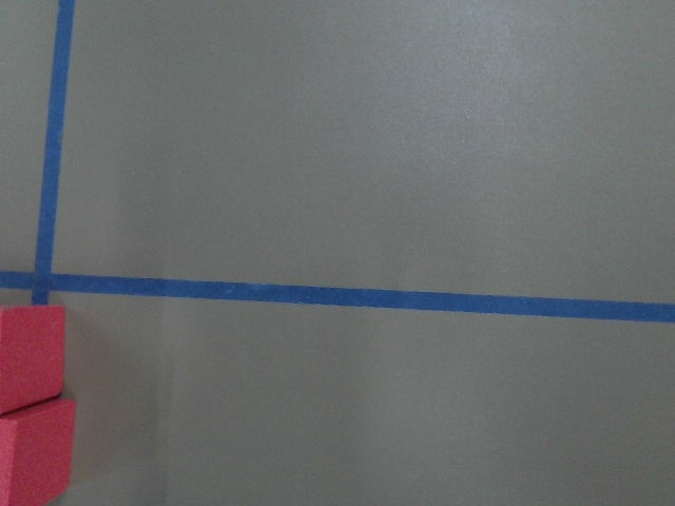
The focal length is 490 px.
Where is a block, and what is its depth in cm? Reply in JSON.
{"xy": [32, 329], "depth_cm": 25.2}
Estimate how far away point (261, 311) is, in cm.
27.3
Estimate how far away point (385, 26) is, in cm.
28.1
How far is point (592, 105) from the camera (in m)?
0.273
